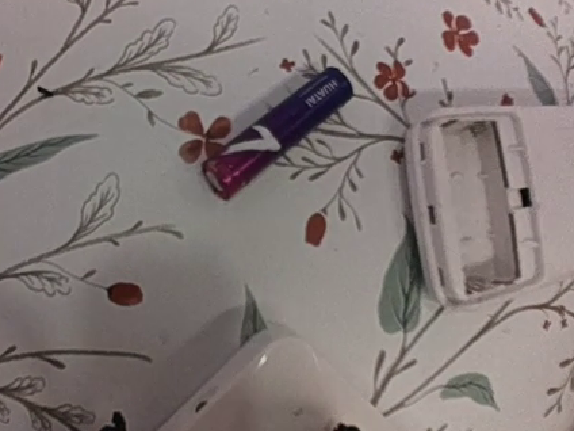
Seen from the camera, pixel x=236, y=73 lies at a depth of 11.4 centimetres.
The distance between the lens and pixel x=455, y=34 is 13.9 centimetres.
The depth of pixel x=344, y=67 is 12.4 centimetres.
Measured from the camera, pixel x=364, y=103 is 12.5 centimetres away.
